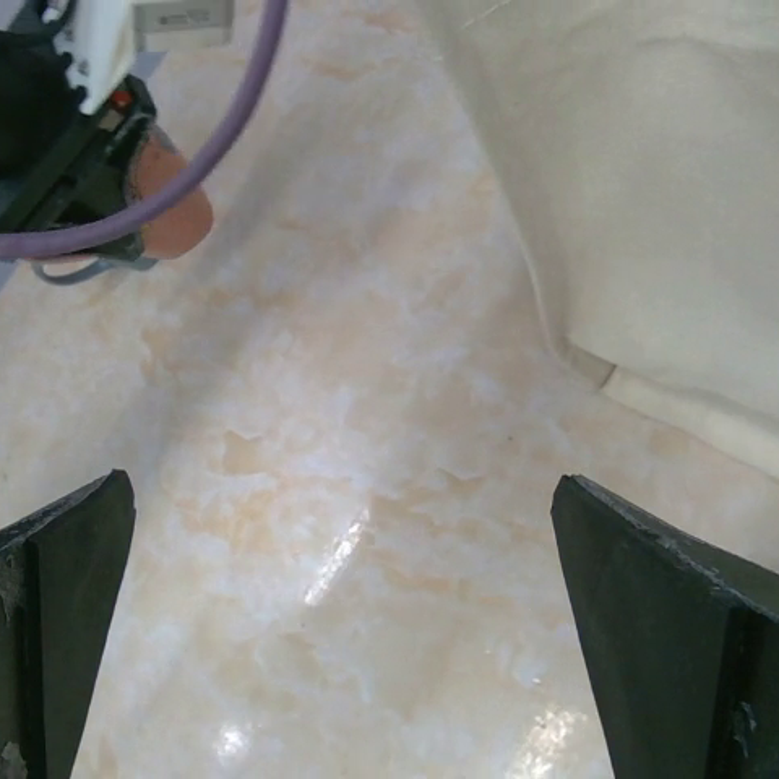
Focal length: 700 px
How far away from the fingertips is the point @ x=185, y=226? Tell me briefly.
30.5 centimetres away.
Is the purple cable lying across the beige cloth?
No, it's not on the cloth.
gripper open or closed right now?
Open.
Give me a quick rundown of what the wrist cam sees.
A glossy, marbled beige surface fills most of the view, with a plain beige cloth at the upper right. At the upper left there's a dark mechanical part with an orange-brown tip, some white pieces and a purple cable curving past it. Two dark gripper fingers come in from the lower left and lower right.
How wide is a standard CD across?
A standard CD is 12 cm in diameter.
